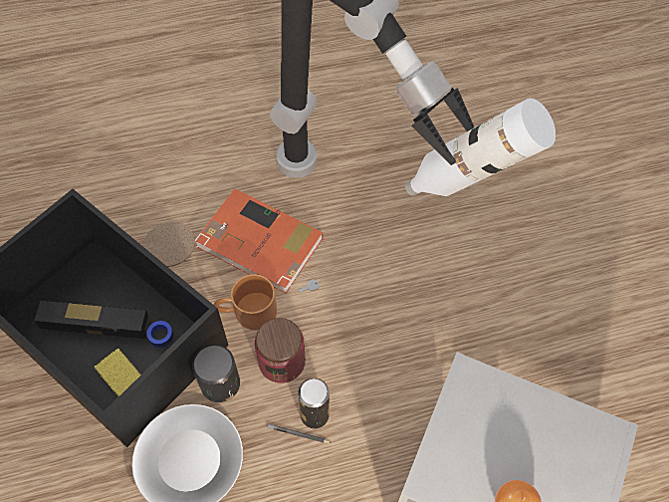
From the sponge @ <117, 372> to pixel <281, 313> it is 0.32 metres.
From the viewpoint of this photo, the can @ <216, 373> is 1.38 metres away.
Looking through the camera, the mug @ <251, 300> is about 1.56 metres away.
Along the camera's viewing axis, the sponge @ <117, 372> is 1.46 metres out.
